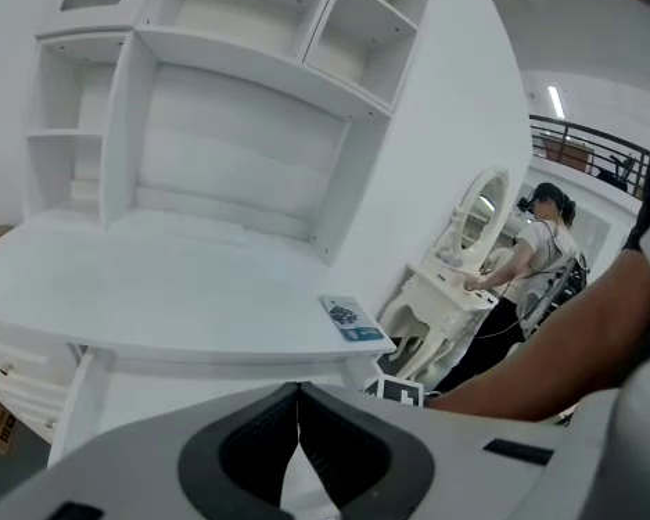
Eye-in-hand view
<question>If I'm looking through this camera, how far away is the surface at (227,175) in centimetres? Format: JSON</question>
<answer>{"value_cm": 66.7}</answer>
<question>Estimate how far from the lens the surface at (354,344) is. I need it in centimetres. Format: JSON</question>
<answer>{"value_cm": 40.1}</answer>
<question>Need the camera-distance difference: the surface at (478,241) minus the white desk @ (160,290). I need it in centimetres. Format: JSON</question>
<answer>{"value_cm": 125.0}</answer>
